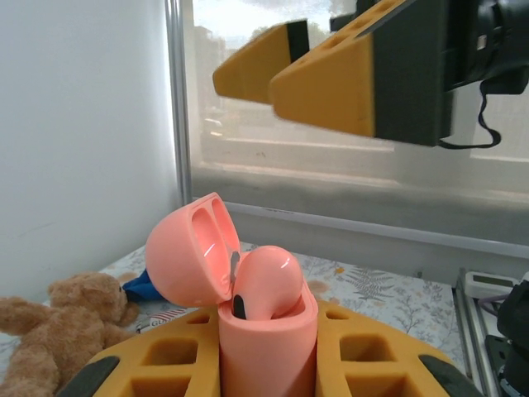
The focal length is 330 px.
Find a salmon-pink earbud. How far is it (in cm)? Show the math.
Location: (269, 280)
Opposite edges: (234, 283), (302, 283)
Apparent size = 302 - 234 = 68 px
Physical size ≈ 1.5 cm
Distance = focal length · physical size / apparent size = 330 · 1.5 / 68 = 7.3 cm
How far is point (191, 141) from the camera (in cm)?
94.8
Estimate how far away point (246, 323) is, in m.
0.062
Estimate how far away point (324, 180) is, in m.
0.847
